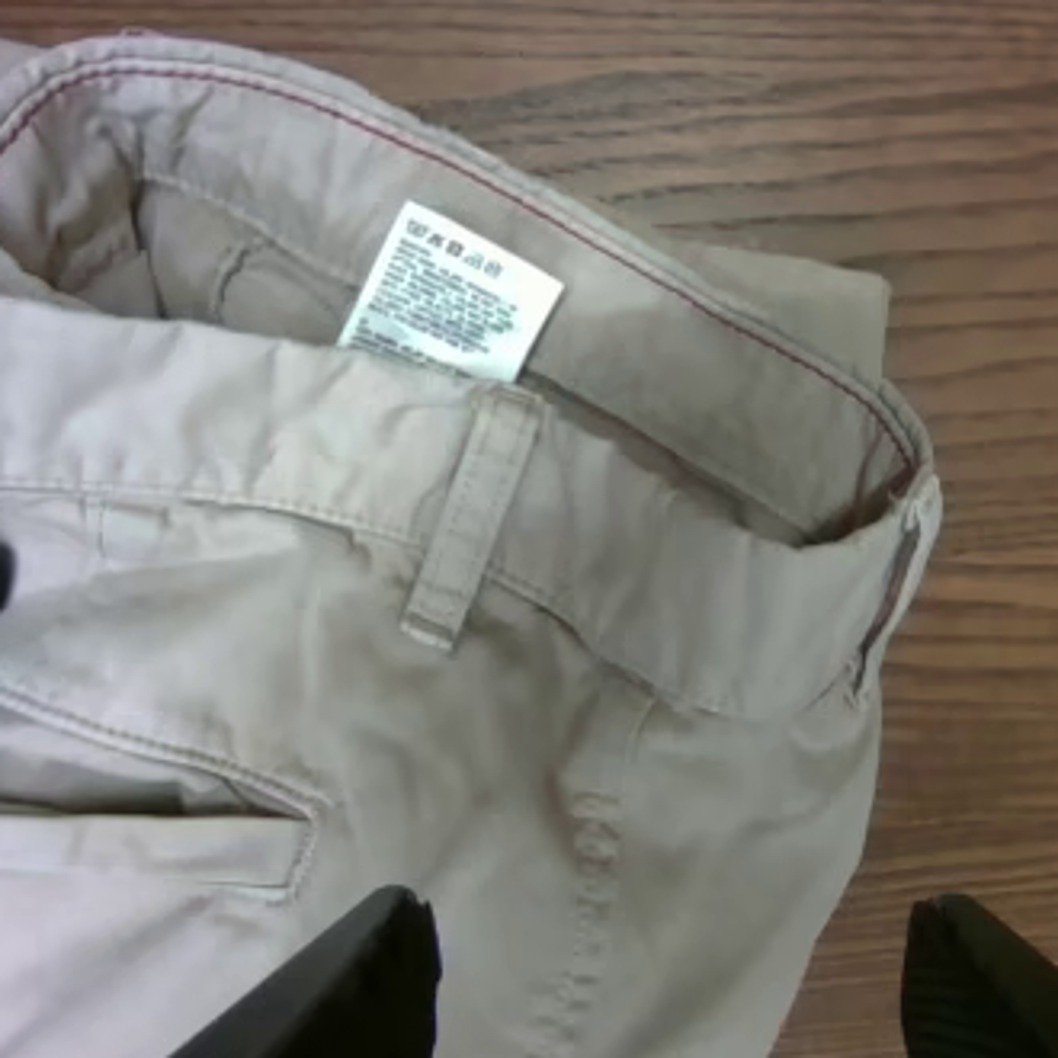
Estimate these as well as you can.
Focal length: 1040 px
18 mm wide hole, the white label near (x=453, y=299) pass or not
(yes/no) No.
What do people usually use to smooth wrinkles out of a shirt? A hot iron
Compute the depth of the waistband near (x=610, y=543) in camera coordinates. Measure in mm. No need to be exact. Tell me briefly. Estimated at 232 mm.
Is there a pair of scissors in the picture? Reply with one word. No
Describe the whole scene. A pair of beige trousers lies on a brown wooden surface with its waist opening facing up the picture. A white tag sticks up from inside the waist, and a pocket opening is visible on the left. Dark gripper fingers reach in from the bottom of the view.
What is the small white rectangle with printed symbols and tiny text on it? It is a care label sewn inside a garment.
